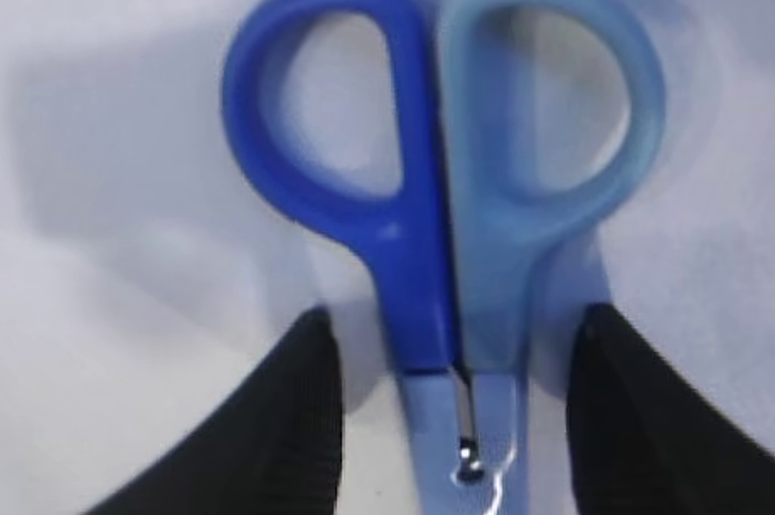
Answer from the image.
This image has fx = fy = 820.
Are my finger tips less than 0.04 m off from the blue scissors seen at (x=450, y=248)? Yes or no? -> Yes
